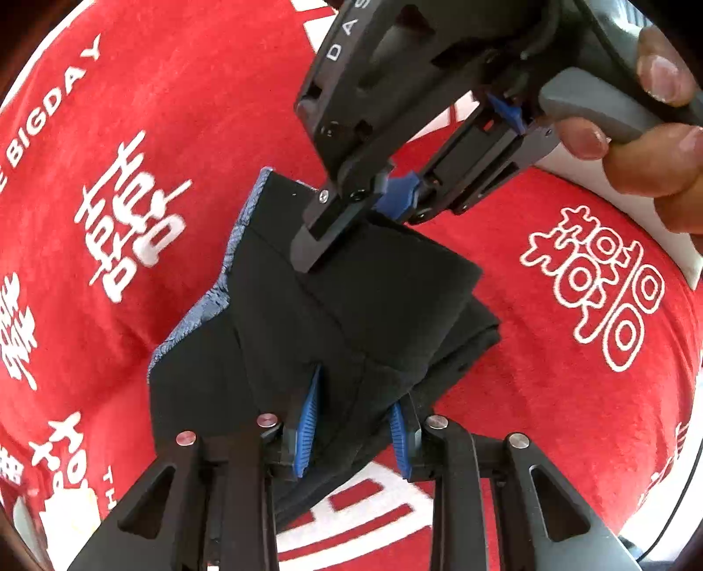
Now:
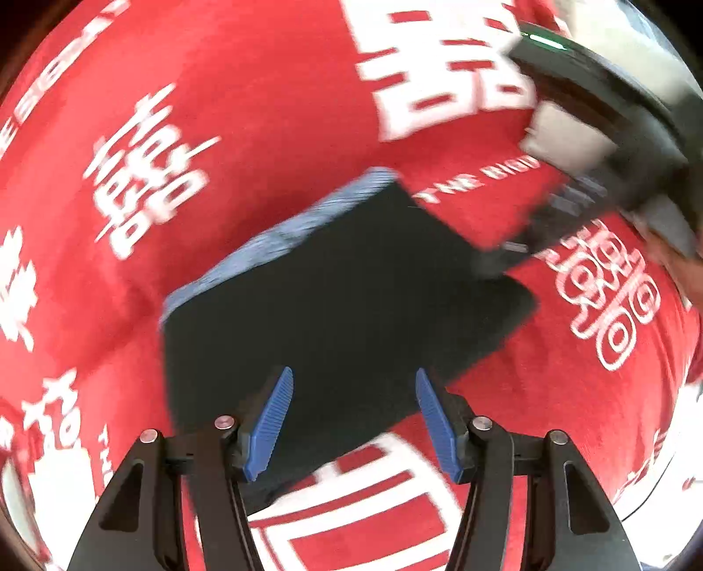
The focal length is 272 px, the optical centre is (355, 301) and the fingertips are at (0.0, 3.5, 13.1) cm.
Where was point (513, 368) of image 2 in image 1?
[514, 385]
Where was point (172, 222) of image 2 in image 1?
[157, 267]
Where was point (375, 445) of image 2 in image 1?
[371, 479]
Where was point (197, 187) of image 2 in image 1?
[176, 232]
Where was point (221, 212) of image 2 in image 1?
[202, 255]
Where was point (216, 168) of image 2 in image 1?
[192, 213]
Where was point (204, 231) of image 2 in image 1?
[188, 275]
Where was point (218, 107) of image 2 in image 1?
[189, 152]
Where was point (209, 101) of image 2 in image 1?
[180, 146]
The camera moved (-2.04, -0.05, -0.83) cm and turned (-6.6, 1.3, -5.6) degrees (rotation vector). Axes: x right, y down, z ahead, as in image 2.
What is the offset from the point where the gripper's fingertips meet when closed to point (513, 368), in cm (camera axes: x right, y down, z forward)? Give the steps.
Match in image 1: (514, 385)
Lens distortion: too large to triangulate
Estimated depth ≈ 19.3 cm
Right of the camera ≈ 13.1 cm
Down from the camera ≈ 5.6 cm
From the fingertips = (right, down, depth) − fingertips = (13.1, 5.6, 19.3) − (0.0, 3.5, 13.1) = (13.1, 2.1, 6.2) cm
Would the fingertips close on that exact spot? no
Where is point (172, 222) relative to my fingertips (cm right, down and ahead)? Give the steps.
Match in image 1: (157, 267)
Lens distortion: too large to triangulate
Estimated depth ≈ 23.6 cm
Right of the camera ≈ -19.7 cm
Down from the camera ≈ -8.4 cm
From the fingertips = (right, down, depth) − fingertips = (-19.7, -8.4, 23.6) − (0.0, 3.5, 13.1) = (-19.7, -11.9, 10.5) cm
Would the fingertips close on that exact spot? no
